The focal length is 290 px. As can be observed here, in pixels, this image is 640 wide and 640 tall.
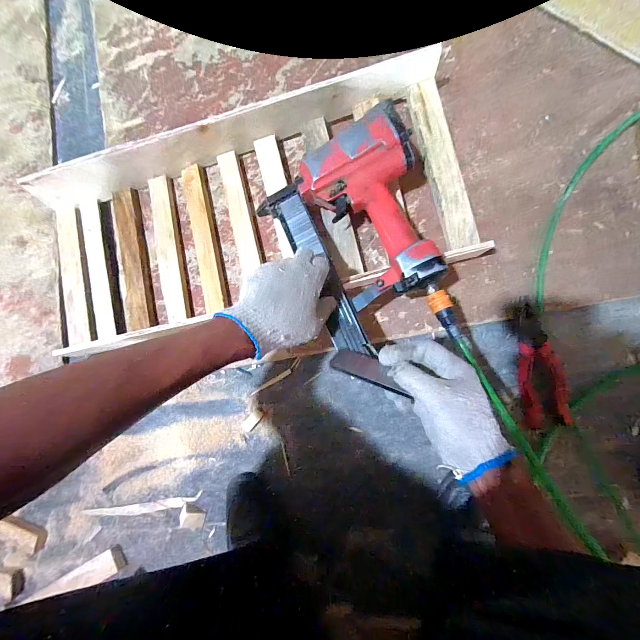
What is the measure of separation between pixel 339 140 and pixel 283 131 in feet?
0.487

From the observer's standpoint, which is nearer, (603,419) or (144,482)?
(603,419)

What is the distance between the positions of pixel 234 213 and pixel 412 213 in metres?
0.300

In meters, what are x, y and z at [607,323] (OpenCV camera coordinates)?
(0.427, 0.005, 0.435)

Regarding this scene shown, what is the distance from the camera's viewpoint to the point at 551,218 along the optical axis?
1.444ft

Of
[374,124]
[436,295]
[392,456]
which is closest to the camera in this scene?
[436,295]

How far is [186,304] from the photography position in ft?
1.676

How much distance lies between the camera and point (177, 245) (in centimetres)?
52.4

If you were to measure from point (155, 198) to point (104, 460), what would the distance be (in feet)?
1.592

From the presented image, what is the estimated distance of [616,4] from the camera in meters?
0.455

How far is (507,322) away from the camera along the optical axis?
1.450 ft

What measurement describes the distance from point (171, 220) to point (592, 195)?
687mm

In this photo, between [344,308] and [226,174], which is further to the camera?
[226,174]

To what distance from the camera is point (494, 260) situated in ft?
1.481

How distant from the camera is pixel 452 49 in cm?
49.7

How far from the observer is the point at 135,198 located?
0.545 m

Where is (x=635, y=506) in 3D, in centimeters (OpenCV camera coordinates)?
(42.7, 25.3, 39.6)

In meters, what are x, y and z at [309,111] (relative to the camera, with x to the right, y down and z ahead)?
(-0.017, -0.338, 0.475)

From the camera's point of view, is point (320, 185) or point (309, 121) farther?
point (309, 121)

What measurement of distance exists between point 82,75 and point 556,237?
0.963 meters

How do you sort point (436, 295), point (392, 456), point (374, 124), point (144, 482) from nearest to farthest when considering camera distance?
point (436, 295) < point (374, 124) < point (392, 456) < point (144, 482)

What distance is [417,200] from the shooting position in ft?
1.585

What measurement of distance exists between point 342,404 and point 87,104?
804 mm
